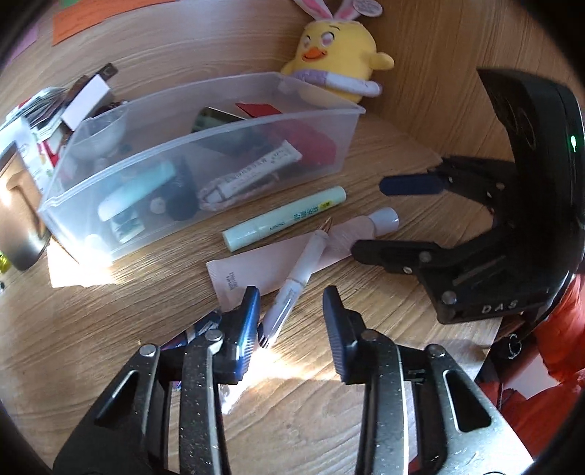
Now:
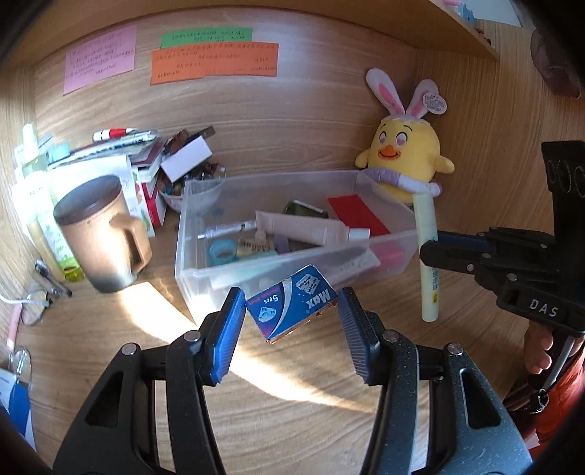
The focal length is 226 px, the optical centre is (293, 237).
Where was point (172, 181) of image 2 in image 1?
[74, 129]
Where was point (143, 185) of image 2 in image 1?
[45, 142]
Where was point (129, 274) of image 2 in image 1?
[37, 239]
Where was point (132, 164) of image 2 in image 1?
[31, 125]
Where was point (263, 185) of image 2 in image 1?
[162, 103]
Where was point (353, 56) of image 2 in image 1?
out of view
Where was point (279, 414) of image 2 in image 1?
hidden
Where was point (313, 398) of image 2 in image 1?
hidden
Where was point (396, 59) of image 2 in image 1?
out of view
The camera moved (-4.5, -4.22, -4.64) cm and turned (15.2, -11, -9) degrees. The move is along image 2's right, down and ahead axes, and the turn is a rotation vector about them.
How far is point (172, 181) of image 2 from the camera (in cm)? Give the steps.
Match in image 1: (74, 129)
Lens distortion: too large to triangulate
Depth ≈ 27.9 cm
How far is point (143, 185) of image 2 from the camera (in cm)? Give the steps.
Match in image 1: (45, 142)
Lens distortion: too large to triangulate
Depth ≈ 24.3 cm
